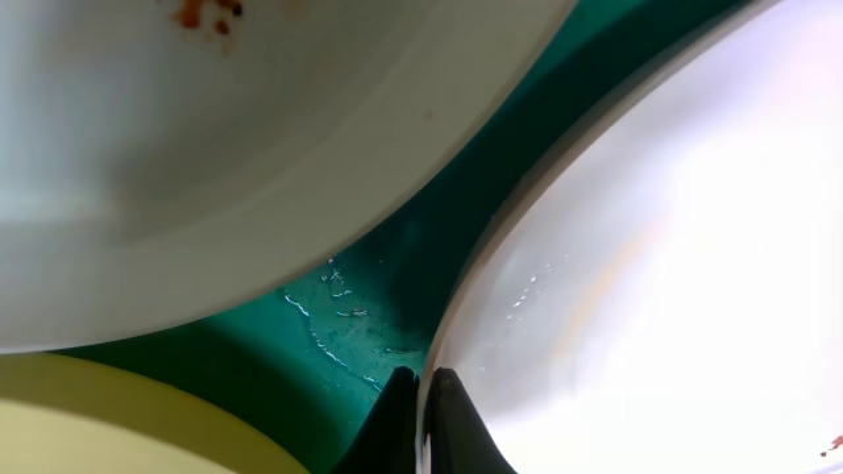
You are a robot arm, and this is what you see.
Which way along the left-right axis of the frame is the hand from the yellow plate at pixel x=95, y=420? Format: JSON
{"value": "right"}
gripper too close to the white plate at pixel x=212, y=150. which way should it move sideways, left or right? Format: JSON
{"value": "right"}
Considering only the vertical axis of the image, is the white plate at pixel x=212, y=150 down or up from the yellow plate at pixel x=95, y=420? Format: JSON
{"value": "up"}
